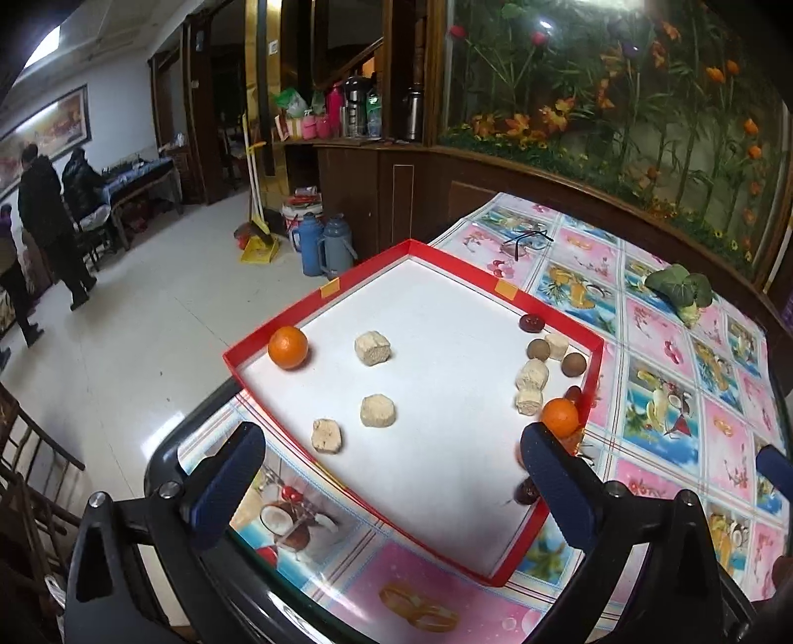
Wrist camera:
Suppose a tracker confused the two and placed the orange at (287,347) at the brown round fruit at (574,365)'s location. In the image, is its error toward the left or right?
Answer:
right
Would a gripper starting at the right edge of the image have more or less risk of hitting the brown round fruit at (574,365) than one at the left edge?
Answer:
more
